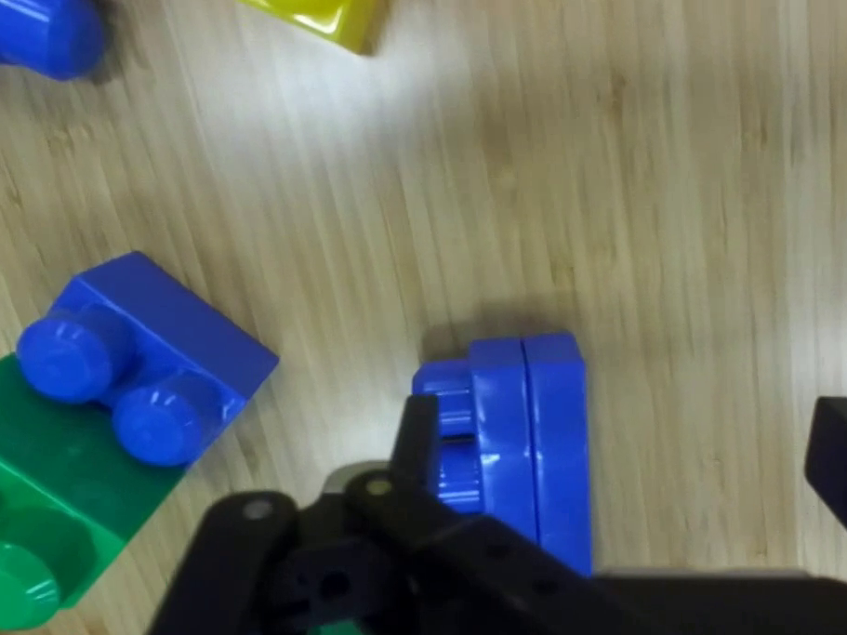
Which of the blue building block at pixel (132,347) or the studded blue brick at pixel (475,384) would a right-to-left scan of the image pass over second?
The blue building block
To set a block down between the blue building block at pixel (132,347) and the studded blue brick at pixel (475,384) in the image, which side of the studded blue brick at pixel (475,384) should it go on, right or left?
Left
